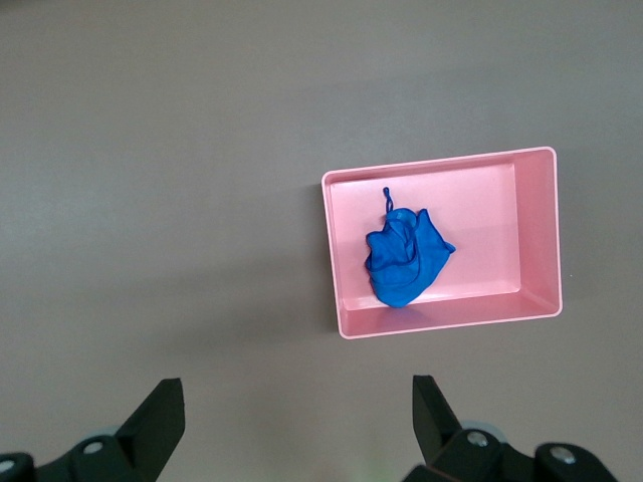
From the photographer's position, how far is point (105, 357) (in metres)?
0.678

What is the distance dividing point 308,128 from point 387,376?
0.439m

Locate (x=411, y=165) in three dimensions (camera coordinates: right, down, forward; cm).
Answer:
(12.0, -10.6, 53.2)

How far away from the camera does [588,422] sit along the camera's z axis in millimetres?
680

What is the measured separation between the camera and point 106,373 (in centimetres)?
68.2

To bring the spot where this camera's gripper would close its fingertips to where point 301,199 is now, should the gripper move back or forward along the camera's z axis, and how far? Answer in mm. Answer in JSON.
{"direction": "forward", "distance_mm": 470}

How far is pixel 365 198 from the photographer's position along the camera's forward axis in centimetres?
63.2

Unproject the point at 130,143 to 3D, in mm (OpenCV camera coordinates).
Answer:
(-314, -161, 626)

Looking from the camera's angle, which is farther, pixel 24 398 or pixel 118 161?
pixel 24 398

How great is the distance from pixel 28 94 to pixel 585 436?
1.105m

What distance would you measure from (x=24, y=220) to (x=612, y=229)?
3.202 ft

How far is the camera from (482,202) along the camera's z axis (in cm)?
62.9

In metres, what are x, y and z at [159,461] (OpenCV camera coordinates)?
(-0.055, 0.073, 0.128)

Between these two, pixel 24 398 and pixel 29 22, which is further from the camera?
pixel 24 398

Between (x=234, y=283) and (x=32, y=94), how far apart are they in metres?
0.442

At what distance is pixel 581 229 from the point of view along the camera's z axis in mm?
632

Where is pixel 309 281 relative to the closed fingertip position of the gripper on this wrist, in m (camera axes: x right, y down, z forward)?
(-0.013, 0.006, 0.489)

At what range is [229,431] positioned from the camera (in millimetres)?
694

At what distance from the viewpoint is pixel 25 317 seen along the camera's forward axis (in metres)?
0.670

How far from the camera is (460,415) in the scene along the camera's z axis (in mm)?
682

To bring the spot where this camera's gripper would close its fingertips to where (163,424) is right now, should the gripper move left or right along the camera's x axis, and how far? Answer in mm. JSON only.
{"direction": "left", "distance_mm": 44}

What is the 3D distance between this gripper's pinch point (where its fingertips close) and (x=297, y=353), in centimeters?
52.5

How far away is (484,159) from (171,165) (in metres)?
0.488

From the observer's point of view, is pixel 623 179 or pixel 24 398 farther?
pixel 24 398

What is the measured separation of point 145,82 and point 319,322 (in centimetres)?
48.1
